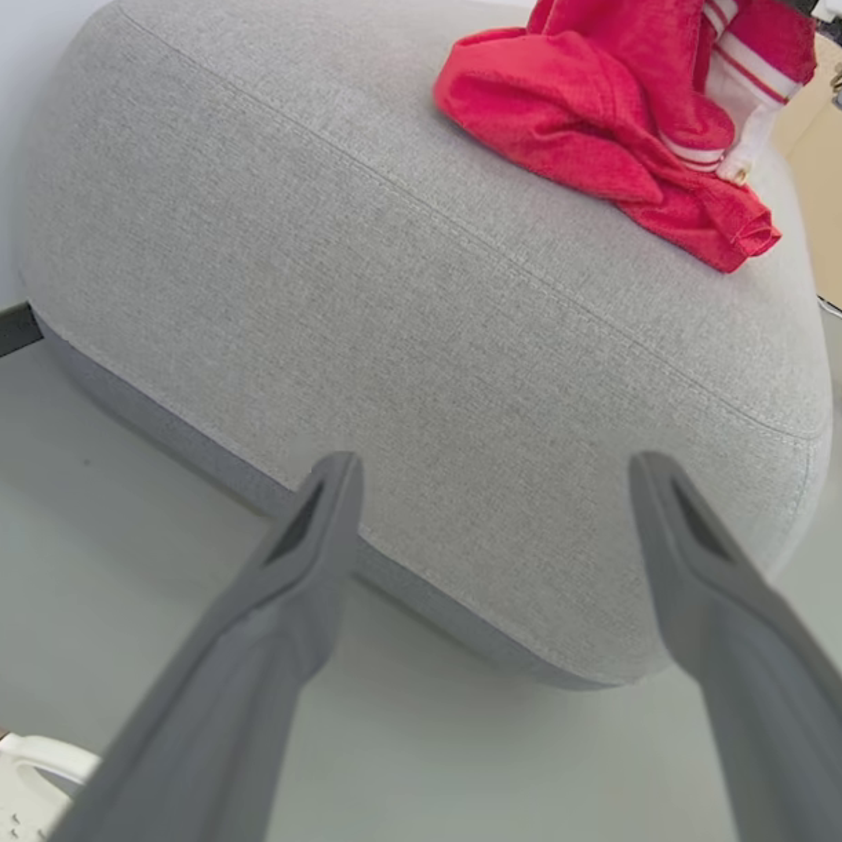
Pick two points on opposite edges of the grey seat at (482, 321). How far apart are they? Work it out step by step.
Real size ≈ 50.2 cm
Opposite edges: (52, 77), (813, 509)
Size in pixels = √((813 - 52)² + (509 - 77)²) = 875 px
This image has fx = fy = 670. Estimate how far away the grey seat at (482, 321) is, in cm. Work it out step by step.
Depth = focal length × real size / size in pixels = 670 × 50.2 / 875 = 38.4 cm
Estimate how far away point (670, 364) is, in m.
0.356
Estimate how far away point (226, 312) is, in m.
0.385
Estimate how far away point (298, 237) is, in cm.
36.2
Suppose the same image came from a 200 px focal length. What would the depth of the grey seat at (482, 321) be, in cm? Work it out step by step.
Depth = focal length × real size / size in pixels = 200 × 50.2 / 875 = 11.5 cm
